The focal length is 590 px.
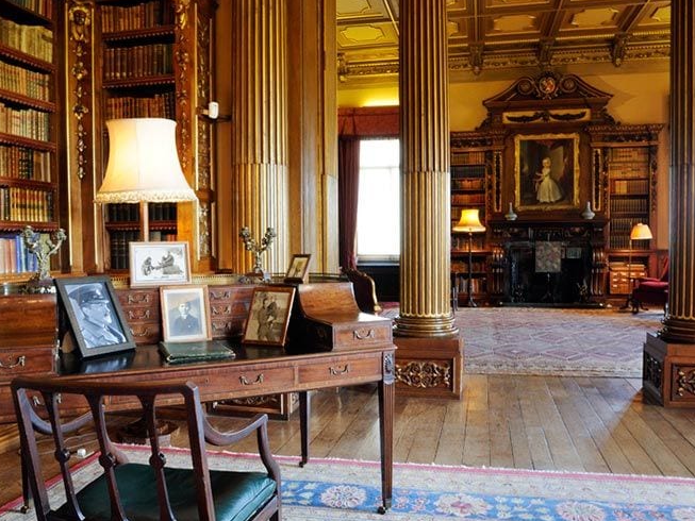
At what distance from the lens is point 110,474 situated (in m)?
1.45

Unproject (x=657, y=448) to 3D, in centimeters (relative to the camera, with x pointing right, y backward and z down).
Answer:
(177, -338, 107)

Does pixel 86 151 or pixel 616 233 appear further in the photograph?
pixel 616 233

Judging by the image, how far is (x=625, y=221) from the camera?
10.2 metres

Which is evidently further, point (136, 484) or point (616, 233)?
point (616, 233)

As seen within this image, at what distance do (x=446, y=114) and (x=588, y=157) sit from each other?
663cm

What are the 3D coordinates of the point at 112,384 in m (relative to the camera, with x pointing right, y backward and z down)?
(-0.55, -1.38, 0.29)

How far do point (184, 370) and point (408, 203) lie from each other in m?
2.86

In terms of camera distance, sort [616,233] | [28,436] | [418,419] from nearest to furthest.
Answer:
[28,436]
[418,419]
[616,233]

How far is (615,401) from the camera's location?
4354 mm

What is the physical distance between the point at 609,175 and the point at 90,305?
32.2 feet

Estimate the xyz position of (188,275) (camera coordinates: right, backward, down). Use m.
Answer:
(-0.68, -2.56, 0.07)

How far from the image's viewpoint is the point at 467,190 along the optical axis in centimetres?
1072

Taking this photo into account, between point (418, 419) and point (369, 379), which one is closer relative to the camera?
point (369, 379)

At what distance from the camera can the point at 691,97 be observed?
14.0ft

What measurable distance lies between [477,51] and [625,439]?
8394 millimetres

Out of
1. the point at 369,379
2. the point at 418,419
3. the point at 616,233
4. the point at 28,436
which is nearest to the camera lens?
the point at 28,436

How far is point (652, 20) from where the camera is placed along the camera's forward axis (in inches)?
369

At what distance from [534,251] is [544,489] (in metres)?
7.97

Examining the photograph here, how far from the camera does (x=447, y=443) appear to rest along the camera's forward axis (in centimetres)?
346

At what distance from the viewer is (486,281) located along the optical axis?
10.6 metres

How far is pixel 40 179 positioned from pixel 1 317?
2.42m

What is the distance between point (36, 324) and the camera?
2212mm
